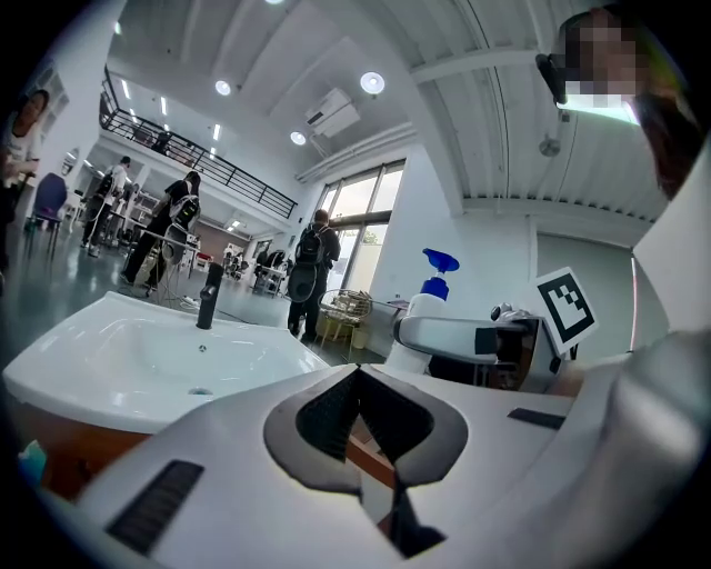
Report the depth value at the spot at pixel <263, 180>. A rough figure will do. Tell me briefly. Around 16ft.
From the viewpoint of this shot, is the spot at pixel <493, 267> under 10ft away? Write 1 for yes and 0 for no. 1
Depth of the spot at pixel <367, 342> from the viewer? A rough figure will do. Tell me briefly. About 8ft.
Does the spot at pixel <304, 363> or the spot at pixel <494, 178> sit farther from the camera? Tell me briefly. The spot at pixel <494, 178> is the more distant one.
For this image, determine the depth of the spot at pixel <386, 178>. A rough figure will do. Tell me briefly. 13ft or so.
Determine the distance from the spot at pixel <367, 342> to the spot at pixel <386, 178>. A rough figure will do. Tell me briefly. 13ft
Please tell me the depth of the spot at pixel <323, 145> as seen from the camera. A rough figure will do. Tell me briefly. Looks like 15ft.
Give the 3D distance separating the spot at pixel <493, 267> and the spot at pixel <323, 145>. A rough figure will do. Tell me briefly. Estimated: 19ft.
